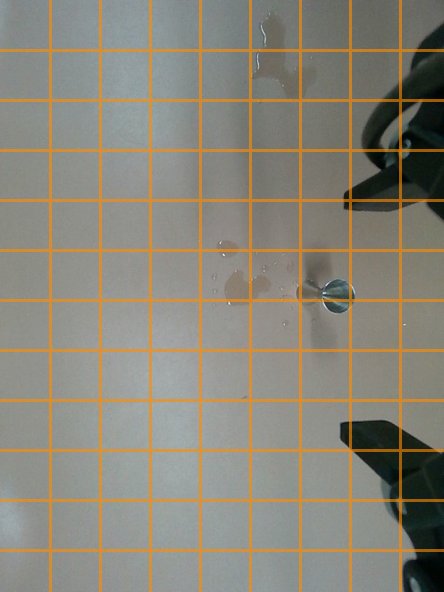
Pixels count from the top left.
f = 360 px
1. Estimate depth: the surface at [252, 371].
~594 mm
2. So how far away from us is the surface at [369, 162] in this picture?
~611 mm
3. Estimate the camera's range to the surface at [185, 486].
~585 mm
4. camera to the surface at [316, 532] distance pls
~618 mm
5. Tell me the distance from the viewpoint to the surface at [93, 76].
~548 mm
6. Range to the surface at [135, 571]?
~578 mm
